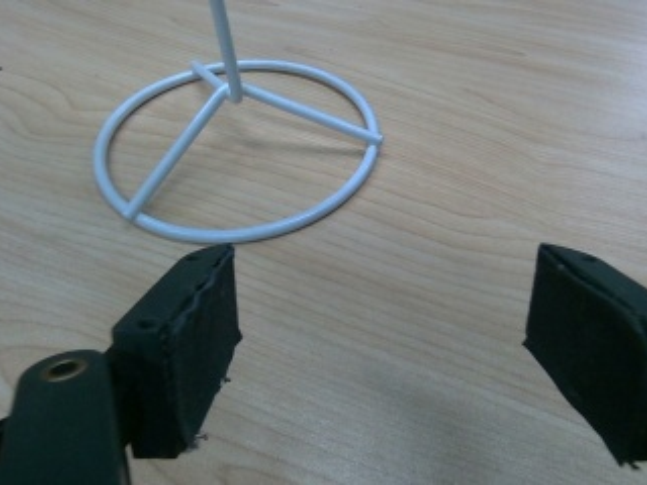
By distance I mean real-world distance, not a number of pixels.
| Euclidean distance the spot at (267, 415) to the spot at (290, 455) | 14 mm |
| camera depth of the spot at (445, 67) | 260 mm |
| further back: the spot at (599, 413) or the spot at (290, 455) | The spot at (290, 455) |
